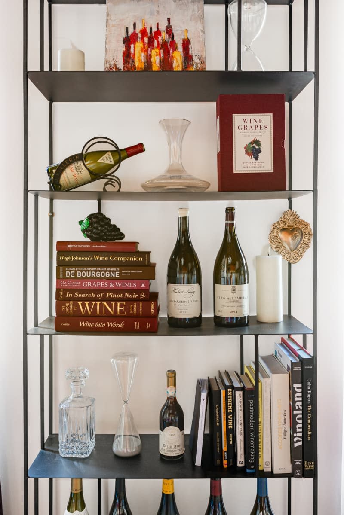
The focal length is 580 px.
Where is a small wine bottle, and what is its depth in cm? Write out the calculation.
Pixel: (183, 280)
Edge pixels: (182, 208), (184, 326)
Apparent size = √((184 - 182)² + (326 - 208)²) = 118 px
Real size ≈ 31.9 cm
Distance from the camera = focal length · real size / apparent size = 580 · 31.9 / 118 = 156.8 cm
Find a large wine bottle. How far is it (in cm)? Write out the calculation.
Pixel: (231, 278)
Edge pixels: (230, 207), (231, 326)
Apparent size = √((231 - 230)² + (326 - 207)²) = 119 px
Real size ≈ 32.3 cm
Distance from the camera = focal length · real size / apparent size = 580 · 32.3 / 119 = 157.4 cm
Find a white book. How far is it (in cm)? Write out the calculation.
Pixel: (279, 414)
Edge pixels: (271, 354), (283, 473)
Apparent size = √((283 - 271)² + (473 - 354)²) = 120 px
Real size ≈ 30.1 cm
Distance from the camera = focal length · real size / apparent size = 580 · 30.1 / 120 = 145.5 cm
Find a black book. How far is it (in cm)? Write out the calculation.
Pixel: (248, 422)
Edge pixels: (245, 374), (251, 471)
Apparent size = √((251 - 245)² + (471 - 374)²) = 97 px
Real size ≈ 25.2 cm
Distance from the camera = focal length · real size / apparent size = 580 · 25.2 / 97 = 150.7 cm
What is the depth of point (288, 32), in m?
1.663
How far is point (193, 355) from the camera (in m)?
1.704
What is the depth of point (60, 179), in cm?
151.2
